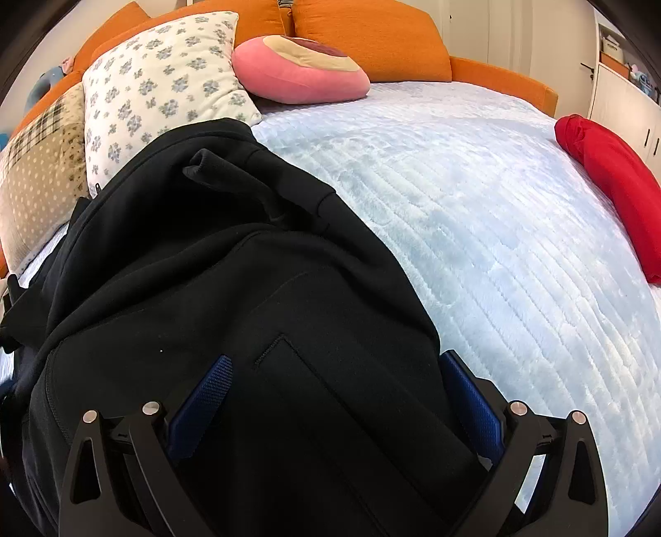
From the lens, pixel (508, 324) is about 115 mm away.
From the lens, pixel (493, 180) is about 197 mm away.
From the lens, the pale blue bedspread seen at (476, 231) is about 157 mm away.
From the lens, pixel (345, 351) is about 100 mm away.
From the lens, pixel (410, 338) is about 107 mm away.
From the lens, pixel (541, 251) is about 143 mm away.
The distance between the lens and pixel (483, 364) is 104 mm.
